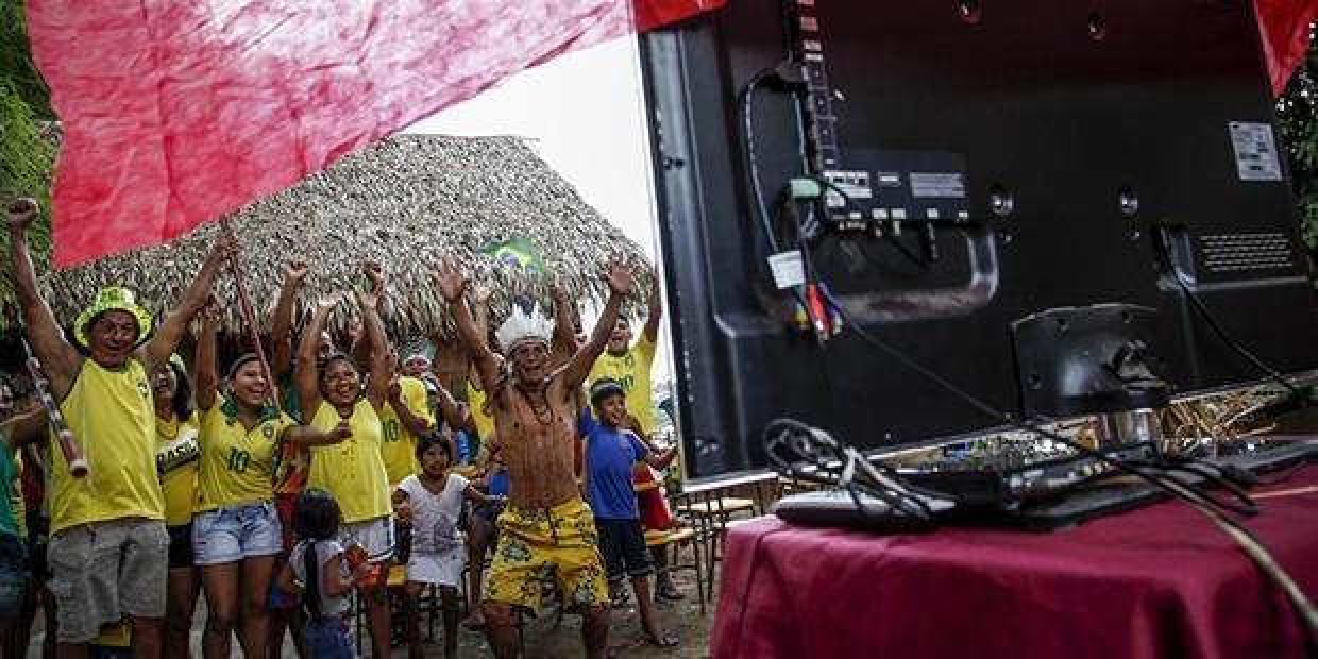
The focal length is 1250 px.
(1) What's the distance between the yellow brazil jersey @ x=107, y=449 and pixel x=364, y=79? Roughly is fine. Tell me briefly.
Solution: Roughly 2.8 m in a straight line.
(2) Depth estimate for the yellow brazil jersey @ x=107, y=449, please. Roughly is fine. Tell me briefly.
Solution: Estimated at 4.8 m.
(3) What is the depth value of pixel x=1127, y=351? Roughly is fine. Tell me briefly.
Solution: 2.5 m.
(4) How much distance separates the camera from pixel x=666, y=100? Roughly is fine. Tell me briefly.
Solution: Close to 2.4 m.
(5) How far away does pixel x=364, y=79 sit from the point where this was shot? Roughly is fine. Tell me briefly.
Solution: Maybe 2.6 m.
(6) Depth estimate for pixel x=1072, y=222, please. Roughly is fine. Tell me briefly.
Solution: 2.6 m, roughly.
